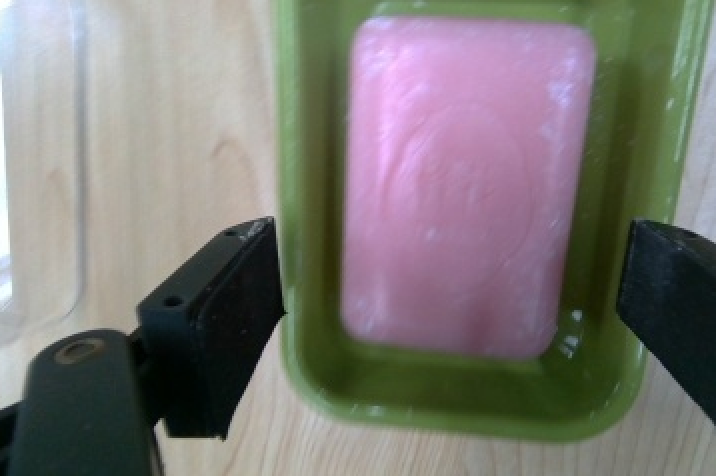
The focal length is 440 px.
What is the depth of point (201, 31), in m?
0.137
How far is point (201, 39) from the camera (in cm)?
13.7
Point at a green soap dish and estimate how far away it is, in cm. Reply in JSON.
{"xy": [551, 399], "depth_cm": 11.7}
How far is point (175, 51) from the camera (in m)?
0.139
